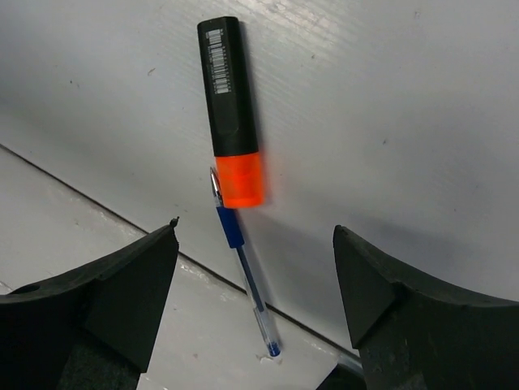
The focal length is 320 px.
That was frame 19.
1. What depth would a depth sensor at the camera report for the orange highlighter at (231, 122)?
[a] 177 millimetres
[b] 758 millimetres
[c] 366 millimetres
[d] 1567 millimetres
a
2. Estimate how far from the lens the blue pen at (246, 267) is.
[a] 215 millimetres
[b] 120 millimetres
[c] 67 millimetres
a
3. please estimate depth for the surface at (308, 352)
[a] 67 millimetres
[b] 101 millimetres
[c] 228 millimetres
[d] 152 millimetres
c
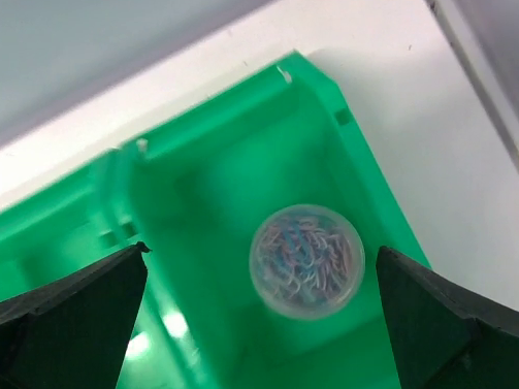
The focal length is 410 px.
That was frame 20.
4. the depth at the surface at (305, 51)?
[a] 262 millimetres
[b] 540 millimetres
a
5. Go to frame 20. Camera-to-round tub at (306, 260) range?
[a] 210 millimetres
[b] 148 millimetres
a
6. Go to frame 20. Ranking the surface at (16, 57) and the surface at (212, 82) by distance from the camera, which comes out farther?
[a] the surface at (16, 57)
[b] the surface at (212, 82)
b
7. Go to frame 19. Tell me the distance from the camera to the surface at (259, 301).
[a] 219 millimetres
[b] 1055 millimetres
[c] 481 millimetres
a
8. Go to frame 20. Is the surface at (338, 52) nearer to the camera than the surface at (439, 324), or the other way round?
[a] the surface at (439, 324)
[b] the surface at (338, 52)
a
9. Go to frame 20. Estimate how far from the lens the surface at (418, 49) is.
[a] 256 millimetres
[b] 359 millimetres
a
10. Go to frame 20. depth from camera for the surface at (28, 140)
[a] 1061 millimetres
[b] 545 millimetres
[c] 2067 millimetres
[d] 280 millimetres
d
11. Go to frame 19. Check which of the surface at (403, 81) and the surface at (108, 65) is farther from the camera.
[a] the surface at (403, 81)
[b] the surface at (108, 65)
b
